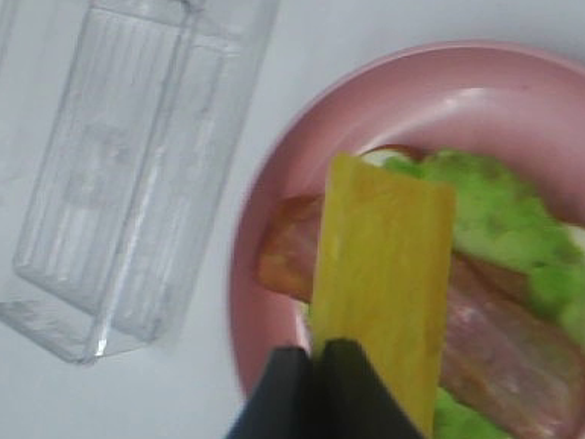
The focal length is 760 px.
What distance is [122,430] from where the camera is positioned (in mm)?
408

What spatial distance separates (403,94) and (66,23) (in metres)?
0.239

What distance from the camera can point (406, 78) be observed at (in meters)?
0.322

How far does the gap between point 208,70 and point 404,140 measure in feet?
0.411

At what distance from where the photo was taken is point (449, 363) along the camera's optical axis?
28.3 centimetres

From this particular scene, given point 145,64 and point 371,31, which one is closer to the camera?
point 371,31

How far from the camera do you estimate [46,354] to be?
444 millimetres

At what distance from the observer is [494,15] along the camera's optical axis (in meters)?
0.327

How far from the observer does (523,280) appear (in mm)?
280

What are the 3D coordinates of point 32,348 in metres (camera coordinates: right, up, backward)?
(-0.151, -0.075, -0.449)

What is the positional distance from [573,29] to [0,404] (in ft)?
1.226

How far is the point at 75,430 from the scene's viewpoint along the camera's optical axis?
1.396 feet

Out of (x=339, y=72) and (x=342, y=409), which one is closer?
(x=342, y=409)

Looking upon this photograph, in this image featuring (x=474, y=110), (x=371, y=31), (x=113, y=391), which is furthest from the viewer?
(x=113, y=391)

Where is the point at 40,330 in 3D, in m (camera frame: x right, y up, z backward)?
(-0.128, -0.056, -0.390)

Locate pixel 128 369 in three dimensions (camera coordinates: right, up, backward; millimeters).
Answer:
(-88, -80, -410)

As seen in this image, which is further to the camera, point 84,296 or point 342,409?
point 84,296

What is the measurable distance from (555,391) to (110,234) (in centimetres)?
26.1

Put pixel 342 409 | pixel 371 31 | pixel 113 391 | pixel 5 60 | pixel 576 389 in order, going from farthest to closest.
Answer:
pixel 5 60
pixel 113 391
pixel 371 31
pixel 576 389
pixel 342 409

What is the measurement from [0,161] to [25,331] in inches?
5.05

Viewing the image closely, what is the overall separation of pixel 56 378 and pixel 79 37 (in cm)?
20.1

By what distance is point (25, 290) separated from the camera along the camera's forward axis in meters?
0.457

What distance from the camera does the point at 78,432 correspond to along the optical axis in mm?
424
